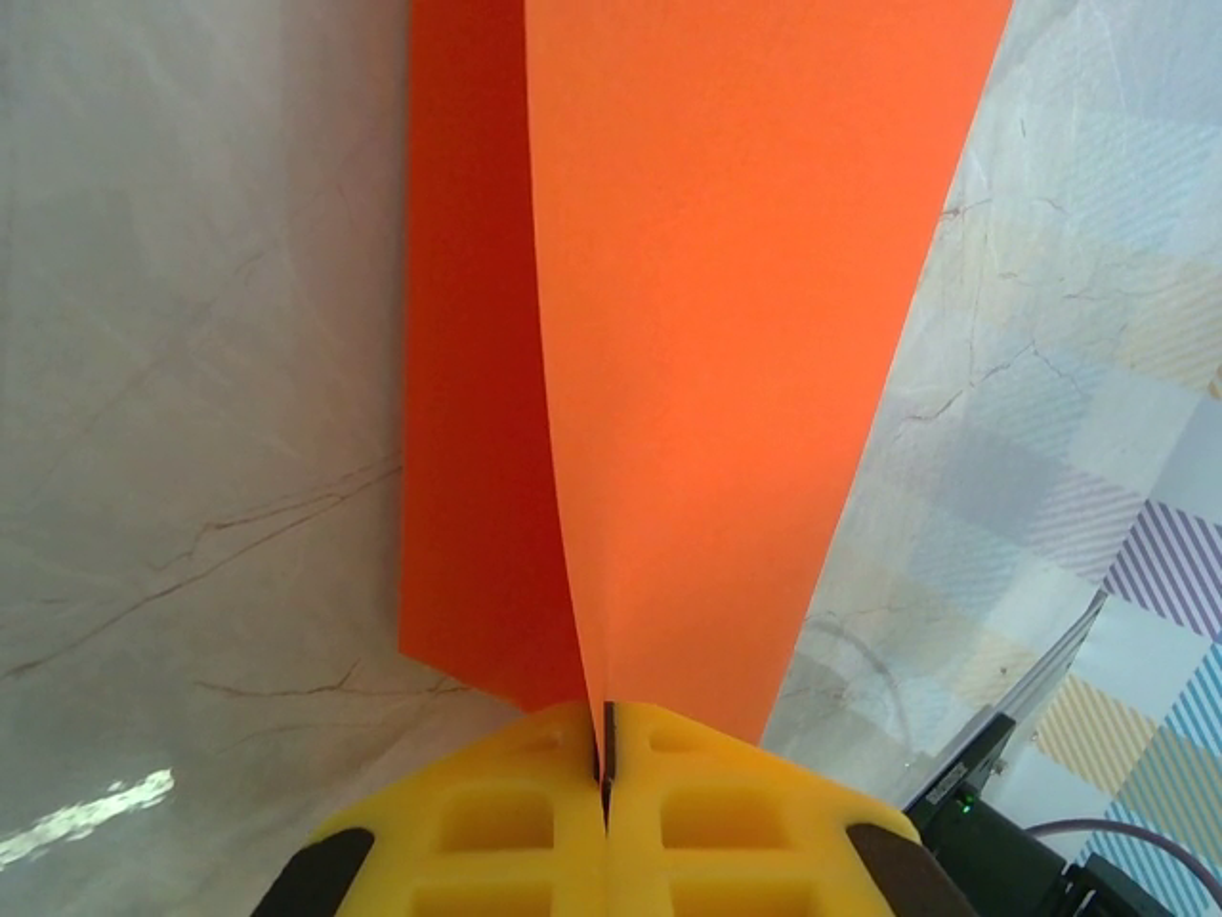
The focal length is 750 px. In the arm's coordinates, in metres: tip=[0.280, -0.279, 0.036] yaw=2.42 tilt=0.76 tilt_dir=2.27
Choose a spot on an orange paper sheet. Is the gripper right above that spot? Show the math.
Orange paper sheet: at (739, 163)
Spot straight below the gripper: (515, 664)
Offset right in the image ≈ 0.038 m
Offset up in the image ≈ 0.061 m
Image right, in the arm's axes = (cos(yaw), sin(yaw)) = (cos(2.42), sin(2.42)) = (-0.751, 0.661)
Image up, in the arm's axes = (-sin(yaw), cos(yaw)) = (-0.661, -0.751)
Move = offset right * image right + offset up * image up = 0.038 * (-0.751, 0.661) + 0.061 * (-0.661, -0.751) = (-0.069, -0.021) m
New position = tip + move = (0.280, -0.279) + (-0.069, -0.021) = (0.211, -0.300) m
Length of the move = sqrt((-0.069)^2 + (-0.021)^2) = 0.072 m
Lined up (within 0.02 m)? 0.072 >= 0.02, so no
